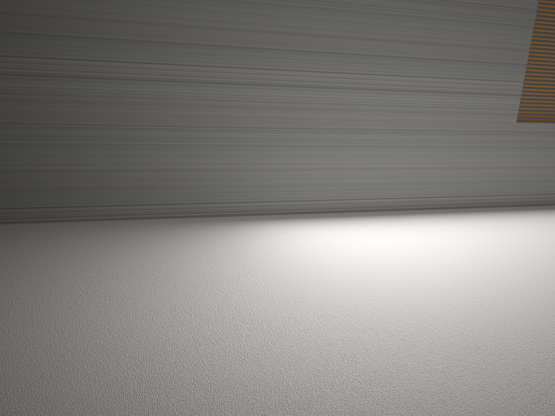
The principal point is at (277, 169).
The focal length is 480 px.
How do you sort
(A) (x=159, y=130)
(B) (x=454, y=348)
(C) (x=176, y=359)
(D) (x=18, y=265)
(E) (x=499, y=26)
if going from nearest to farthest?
(C) (x=176, y=359)
(B) (x=454, y=348)
(D) (x=18, y=265)
(A) (x=159, y=130)
(E) (x=499, y=26)

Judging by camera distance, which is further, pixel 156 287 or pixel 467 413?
pixel 156 287

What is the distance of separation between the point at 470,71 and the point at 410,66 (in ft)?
1.54

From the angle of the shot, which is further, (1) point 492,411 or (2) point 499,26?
(2) point 499,26

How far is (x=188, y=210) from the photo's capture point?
3075 mm

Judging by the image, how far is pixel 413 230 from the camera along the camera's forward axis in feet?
10.2

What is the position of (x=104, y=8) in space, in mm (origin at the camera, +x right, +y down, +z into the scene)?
(-959, -891, 2654)

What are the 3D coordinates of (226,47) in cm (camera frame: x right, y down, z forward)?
(-31, -73, 288)

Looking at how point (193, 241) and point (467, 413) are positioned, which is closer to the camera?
point (467, 413)

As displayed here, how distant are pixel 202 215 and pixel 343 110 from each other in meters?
1.16

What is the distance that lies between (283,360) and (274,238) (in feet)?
3.77

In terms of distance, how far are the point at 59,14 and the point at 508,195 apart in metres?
3.34

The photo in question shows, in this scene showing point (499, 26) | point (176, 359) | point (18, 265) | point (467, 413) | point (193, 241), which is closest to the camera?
point (467, 413)

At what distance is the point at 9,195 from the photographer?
277 cm

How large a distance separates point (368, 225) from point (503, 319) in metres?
1.17

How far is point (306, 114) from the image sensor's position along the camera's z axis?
3.12m

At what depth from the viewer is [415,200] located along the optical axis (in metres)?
3.50

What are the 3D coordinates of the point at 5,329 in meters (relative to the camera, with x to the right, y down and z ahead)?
(-1.03, 0.61, 1.82)

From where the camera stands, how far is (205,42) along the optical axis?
2.84m

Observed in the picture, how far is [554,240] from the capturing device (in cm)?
309

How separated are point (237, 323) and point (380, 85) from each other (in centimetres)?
192

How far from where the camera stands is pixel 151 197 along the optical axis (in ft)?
9.81

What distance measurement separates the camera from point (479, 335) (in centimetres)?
197
